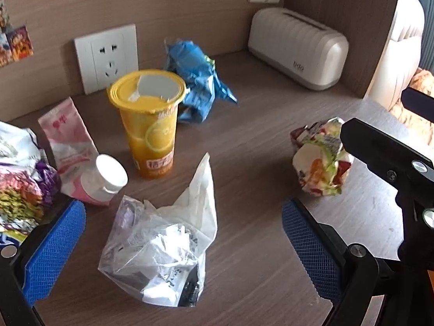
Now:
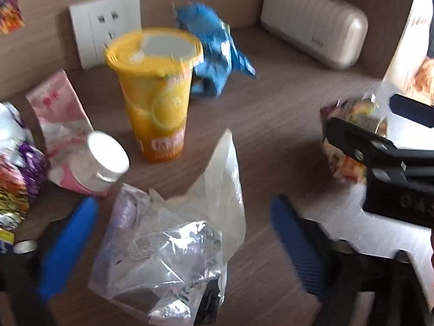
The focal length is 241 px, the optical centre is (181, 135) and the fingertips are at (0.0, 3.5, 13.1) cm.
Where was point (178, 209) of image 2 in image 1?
[166, 215]
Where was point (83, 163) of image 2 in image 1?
[91, 179]
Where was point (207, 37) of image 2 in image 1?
[193, 72]
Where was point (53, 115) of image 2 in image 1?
[61, 137]
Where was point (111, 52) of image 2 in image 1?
[112, 90]
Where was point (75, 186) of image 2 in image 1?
[85, 197]
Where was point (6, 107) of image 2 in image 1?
[27, 132]
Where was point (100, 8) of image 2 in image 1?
[101, 40]
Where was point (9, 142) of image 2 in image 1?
[30, 160]
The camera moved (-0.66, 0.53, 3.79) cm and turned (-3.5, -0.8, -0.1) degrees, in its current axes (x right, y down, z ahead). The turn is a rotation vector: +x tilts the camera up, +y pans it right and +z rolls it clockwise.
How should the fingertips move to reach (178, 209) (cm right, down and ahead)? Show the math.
Same point in image 1: (166, 215)
Lens distortion: small
Without the rotation = (166, 215) rotated by (3.5, 0.8, 0.1) degrees = (169, 199)
Disparity in y = 199 - 209 = -10 px
Pixels from centre = 199 - 135 = 64 px
Depth = (focal length × move down - pixels from centre × move ahead) / disparity = (241 × 0.53 - 64 × 3.79) / (-10) = (127.73 - 242.56) / (-10) = -114.83 / (-10) = 11.5 cm
Right of the camera = (x - centre x) × depth / focal length = (178 - 181) × 11.5 / 241 = -0.1 cm
Down from the camera = (y - centre y) × depth / focal length = (209 - 135) × 11.5 / 241 = 3.5 cm
From the fingertips = (right, down, depth) - fingertips = (-0.1, 3.5, 11.5) - (0.0, 3.5, 13.1) = (-0.1, 0.0, -1.6) cm
Between the fingers? yes
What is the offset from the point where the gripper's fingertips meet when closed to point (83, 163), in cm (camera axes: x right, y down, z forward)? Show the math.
Same point in image 1: (91, 179)
Lens distortion: small
Without the rotation = (91, 179) rotated by (3.5, 0.8, 0.1) degrees = (96, 164)
Disparity in x = 96 - 83 = 13 px
Pixels from centre = 96 - 181 = -85 px
Depth = (focal length × move right - pixels from centre × move ahead) / disparity = (241 × (-0.66) - (-85) × 3.79) / 13 = (-159.06 - (-322.15)) / 13 = 163.09 / 13 = 12.5 cm
Right of the camera ≈ -5.4 cm
Down from the camera ≈ 1.5 cm
From the fingertips = (right, down, depth) - fingertips = (-5.4, 1.5, 12.5) - (0.0, 3.5, 13.1) = (-5.4, -2.0, -0.6) cm
Between the fingers? no
